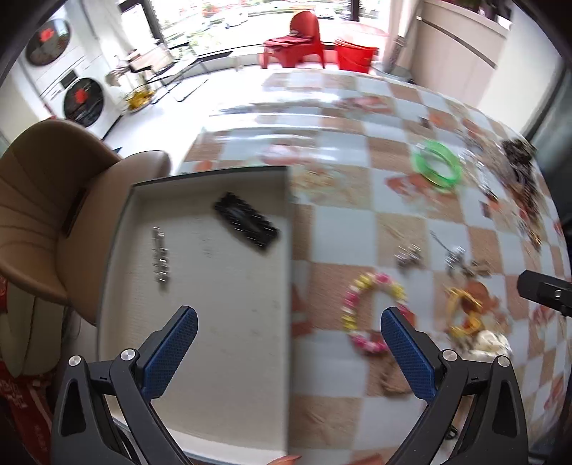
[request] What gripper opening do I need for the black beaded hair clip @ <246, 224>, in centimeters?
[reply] 3.2 cm.
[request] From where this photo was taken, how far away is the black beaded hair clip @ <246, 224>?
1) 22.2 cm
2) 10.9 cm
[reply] 1) 22.2 cm
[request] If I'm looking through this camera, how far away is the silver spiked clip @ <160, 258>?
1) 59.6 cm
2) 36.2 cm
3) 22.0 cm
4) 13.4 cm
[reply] 3) 22.0 cm
